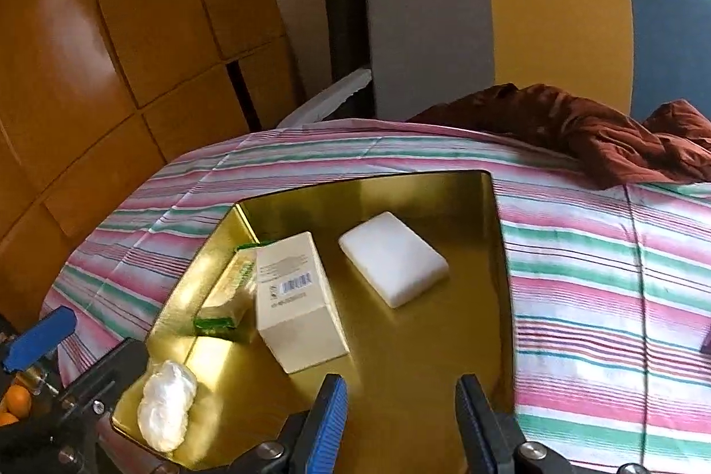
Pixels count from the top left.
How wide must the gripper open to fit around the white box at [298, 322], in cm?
Close to 5.2 centimetres.
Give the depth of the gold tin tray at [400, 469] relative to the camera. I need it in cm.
18.9 centimetres from the camera.
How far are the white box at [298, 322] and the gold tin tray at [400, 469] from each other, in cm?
Around 10.9 centimetres.
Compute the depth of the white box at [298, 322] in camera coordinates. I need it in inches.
I'd say 8.5 inches.
